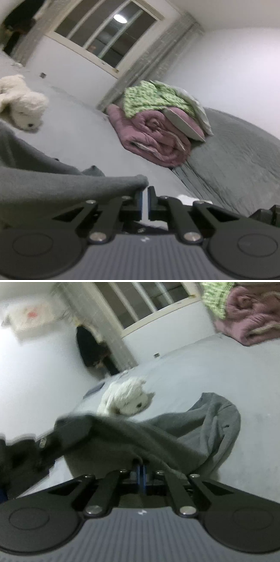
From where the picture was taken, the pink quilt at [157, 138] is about 40.4in away.
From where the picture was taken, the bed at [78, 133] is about 26.5in away.
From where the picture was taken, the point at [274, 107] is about 35.6in away.
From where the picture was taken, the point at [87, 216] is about 3.0in away.
